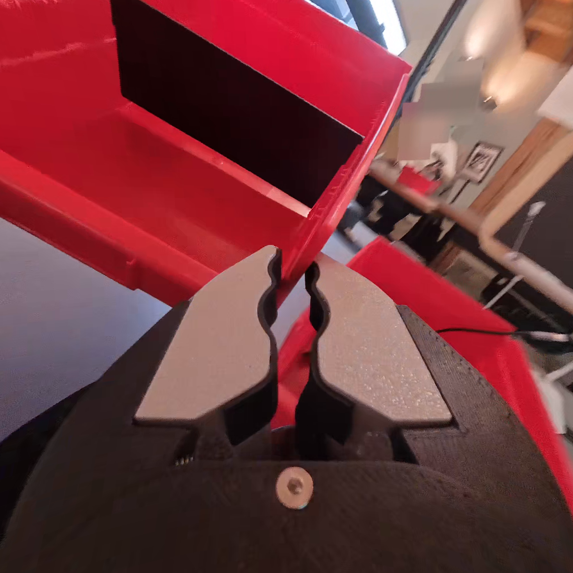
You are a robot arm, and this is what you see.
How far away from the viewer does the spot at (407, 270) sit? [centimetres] 42.8 cm.
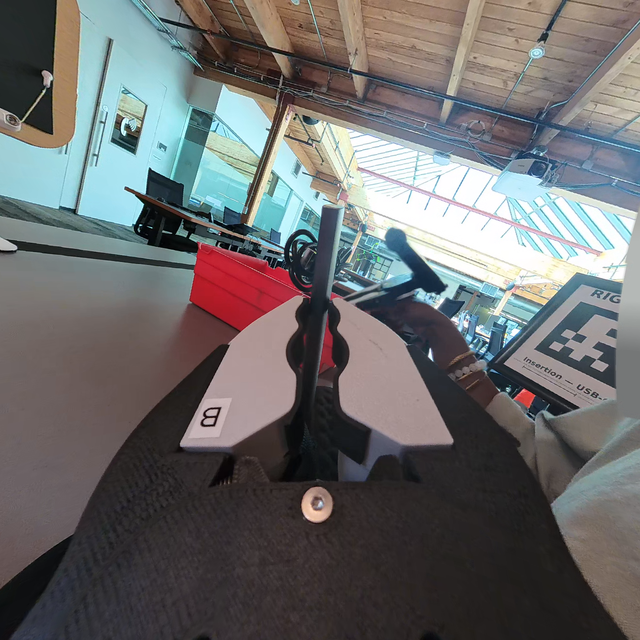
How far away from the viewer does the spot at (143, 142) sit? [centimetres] 446.2 cm.
